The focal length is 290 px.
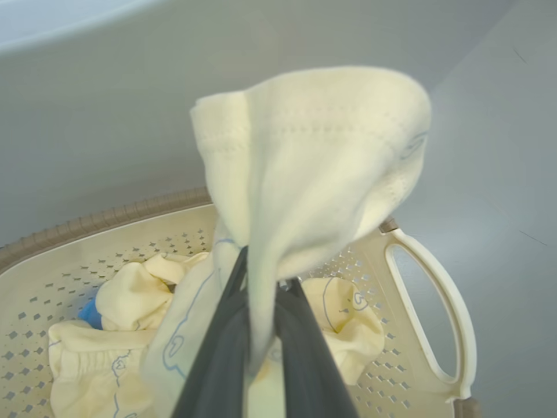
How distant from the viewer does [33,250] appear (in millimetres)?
167

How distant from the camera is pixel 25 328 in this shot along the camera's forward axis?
18.3 cm

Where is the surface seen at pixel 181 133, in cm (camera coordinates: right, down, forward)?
(-8.4, -6.5, 23.9)

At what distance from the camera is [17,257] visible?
0.165 m

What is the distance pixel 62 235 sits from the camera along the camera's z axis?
0.166 m

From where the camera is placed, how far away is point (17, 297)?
0.585ft

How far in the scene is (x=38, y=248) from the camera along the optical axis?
16.6 cm

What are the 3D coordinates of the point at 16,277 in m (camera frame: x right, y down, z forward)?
(-0.178, 0.047, 0.177)

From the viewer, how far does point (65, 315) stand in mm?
203

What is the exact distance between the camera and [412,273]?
393mm

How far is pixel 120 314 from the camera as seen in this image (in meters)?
0.209
